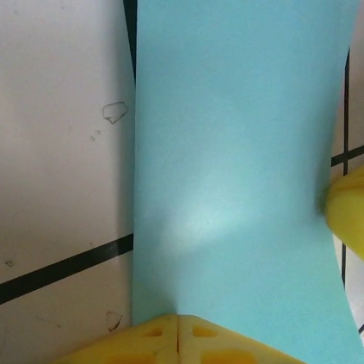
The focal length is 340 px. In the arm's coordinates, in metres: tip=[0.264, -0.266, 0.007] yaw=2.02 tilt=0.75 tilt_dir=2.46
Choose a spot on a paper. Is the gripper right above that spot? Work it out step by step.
Paper: pixel (238, 172)
Where the gripper would land: (171, 331)
Error right in the picture ≈ 0.025 m
Error up in the picture ≈ 0.043 m
Picture right, in the arm's axes = (cos(yaw), sin(yaw)) = (cos(2.02), sin(2.02)) = (-0.434, 0.901)
Picture up, in the arm's axes = (-sin(yaw), cos(yaw)) = (-0.901, -0.434)
Move = error right * picture right + error up * picture up = 0.025 * (-0.434, 0.901) + 0.043 * (-0.901, -0.434) = (-0.050, 0.004) m
Target = tip + move = (0.264, -0.266) + (-0.050, 0.004) = (0.214, -0.262) m
Distance to move = sqrt((-0.050)^2 + 0.004^2) = 0.050 m
Lined up (within 0.02 m)? 0.050 >= 0.02, so no
